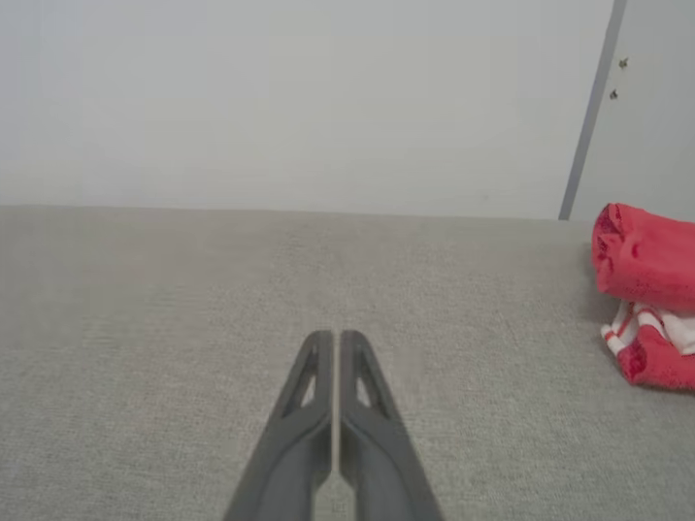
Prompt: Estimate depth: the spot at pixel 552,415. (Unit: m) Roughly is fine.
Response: 0.24

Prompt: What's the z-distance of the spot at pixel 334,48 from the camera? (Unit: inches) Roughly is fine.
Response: 22

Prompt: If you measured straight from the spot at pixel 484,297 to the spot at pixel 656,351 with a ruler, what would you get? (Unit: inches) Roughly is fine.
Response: 4

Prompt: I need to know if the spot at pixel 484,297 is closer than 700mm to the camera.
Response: Yes.

